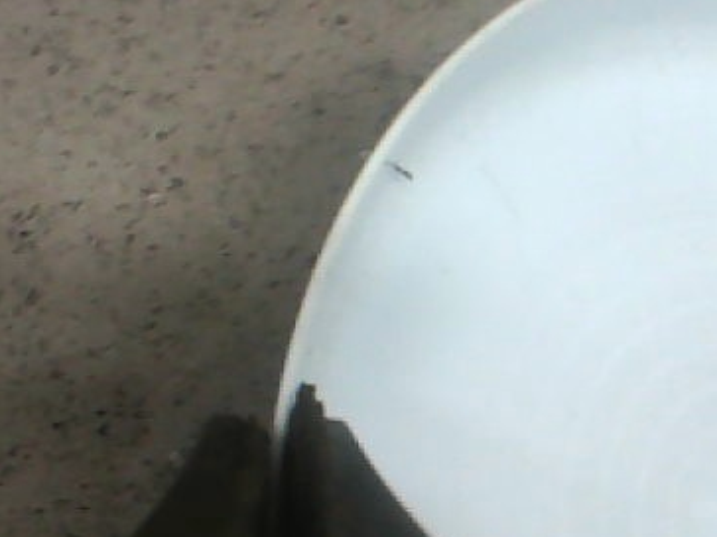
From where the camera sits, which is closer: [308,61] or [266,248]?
[266,248]

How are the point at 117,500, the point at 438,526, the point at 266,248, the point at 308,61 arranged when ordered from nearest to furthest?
the point at 438,526
the point at 117,500
the point at 266,248
the point at 308,61

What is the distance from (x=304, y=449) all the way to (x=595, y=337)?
3.04 inches

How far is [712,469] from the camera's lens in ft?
0.59

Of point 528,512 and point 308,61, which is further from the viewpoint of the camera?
point 308,61

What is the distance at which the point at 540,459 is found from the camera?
0.17 m

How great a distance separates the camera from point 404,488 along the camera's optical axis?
0.16 m

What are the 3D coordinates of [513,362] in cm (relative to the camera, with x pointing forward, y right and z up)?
(17.3, 2.7, -1.7)

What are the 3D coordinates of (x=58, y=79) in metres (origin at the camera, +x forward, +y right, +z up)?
(0.216, -0.068, 0.043)

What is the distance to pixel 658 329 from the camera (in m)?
0.18

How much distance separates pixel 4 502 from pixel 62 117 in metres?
0.09

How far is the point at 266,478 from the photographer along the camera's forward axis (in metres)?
0.11

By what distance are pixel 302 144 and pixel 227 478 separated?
5.45 inches

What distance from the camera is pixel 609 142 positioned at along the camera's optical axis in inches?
7.22

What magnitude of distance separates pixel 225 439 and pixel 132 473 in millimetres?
86

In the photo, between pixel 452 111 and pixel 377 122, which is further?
pixel 377 122

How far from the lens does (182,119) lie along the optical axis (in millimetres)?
222

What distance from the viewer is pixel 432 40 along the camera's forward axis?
0.26m

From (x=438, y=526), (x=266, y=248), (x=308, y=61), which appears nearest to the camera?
(x=438, y=526)

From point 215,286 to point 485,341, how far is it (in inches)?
2.65

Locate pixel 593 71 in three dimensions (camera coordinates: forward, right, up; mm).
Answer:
(181, 43, 36)

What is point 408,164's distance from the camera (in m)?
0.17

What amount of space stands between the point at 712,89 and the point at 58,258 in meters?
0.14
